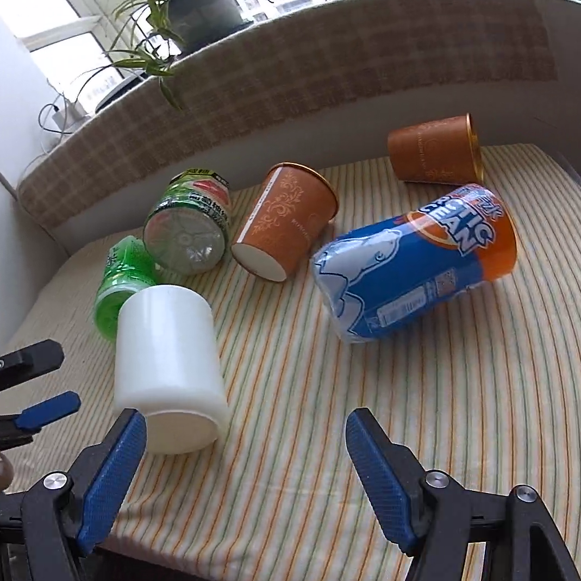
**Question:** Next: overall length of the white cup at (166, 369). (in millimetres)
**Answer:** 109 mm

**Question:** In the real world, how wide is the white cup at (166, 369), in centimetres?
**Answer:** 6.3 cm

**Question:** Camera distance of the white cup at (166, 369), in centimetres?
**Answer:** 17.6 cm

